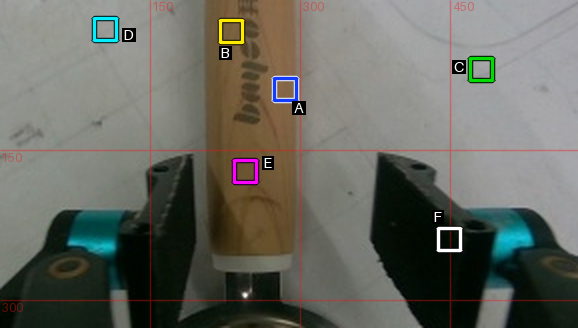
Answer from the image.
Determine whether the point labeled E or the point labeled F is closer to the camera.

Closer: the point labeled F

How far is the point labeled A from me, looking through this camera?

It's about 0.105 metres away.

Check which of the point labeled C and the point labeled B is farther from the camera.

It's the point labeled C.

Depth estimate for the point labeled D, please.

Somewhere near 0.124 metres.

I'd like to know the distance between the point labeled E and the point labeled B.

Just about 0.034 metres.

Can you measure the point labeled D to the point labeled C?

Roughly 0.111 metres.

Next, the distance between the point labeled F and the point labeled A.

The distance is about 0.052 metres.

